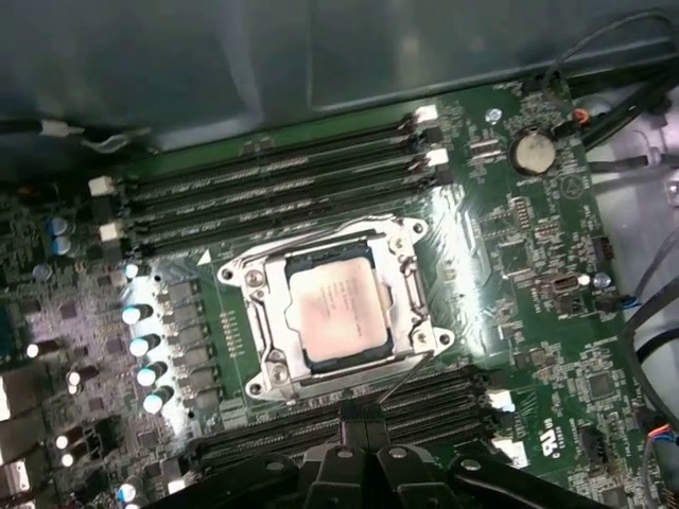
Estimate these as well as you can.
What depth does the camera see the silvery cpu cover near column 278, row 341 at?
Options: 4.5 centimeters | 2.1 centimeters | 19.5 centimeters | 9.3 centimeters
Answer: 19.5 centimeters
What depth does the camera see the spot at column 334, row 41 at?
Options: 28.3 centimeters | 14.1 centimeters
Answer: 14.1 centimeters
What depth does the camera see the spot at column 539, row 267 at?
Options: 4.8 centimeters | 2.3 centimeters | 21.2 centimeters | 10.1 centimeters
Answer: 21.2 centimeters
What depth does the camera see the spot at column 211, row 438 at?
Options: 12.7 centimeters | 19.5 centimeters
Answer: 19.5 centimeters
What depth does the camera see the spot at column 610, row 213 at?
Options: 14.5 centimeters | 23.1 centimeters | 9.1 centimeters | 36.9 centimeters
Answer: 23.1 centimeters
